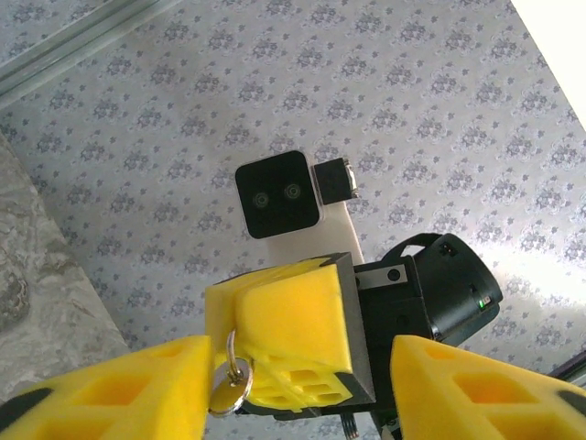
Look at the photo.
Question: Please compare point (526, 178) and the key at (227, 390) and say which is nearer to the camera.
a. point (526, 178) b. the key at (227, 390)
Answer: b

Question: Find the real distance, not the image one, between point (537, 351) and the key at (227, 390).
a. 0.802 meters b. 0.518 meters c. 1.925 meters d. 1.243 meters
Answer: a

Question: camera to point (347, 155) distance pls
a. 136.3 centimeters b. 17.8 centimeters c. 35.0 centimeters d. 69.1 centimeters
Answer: d

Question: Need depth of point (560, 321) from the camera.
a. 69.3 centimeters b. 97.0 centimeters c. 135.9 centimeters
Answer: a

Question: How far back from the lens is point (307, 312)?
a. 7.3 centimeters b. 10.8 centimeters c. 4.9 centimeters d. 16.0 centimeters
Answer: b

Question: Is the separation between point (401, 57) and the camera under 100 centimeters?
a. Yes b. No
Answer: a

